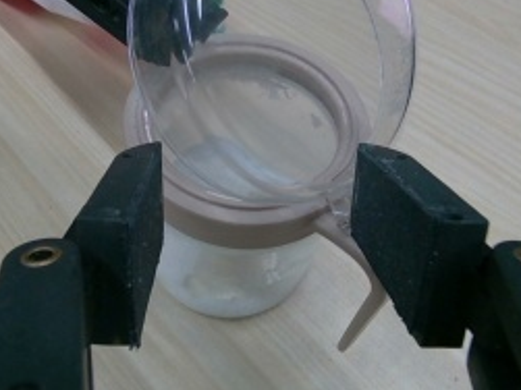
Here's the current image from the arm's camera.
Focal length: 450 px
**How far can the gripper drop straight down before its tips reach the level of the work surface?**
The drop is 11.0 centimeters.

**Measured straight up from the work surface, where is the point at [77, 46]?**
Its height is 0.0 centimeters.

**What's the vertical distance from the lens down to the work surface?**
It's 20.4 centimeters up.

